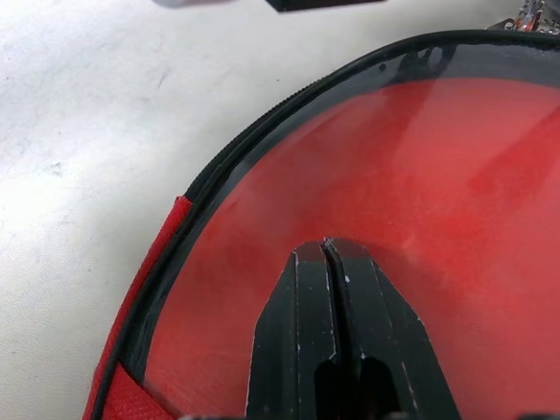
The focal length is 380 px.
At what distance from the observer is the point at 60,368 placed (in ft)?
0.371

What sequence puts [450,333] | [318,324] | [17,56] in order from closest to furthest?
[318,324], [450,333], [17,56]

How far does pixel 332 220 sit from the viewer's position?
11.0 centimetres

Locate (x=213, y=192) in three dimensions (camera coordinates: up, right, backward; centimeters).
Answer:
(0.6, -2.1, -11.8)

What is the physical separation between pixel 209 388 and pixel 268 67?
0.130 metres

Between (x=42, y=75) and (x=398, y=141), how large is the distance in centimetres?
17.7

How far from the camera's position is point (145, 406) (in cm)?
9.0

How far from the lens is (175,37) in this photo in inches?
7.22

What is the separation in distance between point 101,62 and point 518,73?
0.179m

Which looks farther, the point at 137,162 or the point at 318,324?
the point at 137,162

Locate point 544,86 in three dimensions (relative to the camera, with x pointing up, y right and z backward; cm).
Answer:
(3.8, 8.2, -11.6)

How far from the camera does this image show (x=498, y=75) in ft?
0.393

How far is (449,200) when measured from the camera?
10.6cm

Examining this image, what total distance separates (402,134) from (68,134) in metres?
0.140

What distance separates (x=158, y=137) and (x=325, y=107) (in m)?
0.073

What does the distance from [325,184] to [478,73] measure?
0.205ft

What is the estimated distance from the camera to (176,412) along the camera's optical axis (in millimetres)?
89

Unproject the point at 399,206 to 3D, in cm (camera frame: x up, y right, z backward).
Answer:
(0.1, 3.4, -10.8)

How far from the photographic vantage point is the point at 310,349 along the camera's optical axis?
0.061m

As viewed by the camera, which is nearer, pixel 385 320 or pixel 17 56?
pixel 385 320

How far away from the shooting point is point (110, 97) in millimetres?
172

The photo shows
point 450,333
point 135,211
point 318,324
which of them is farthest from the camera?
point 135,211

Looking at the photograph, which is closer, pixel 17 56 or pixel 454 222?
pixel 454 222
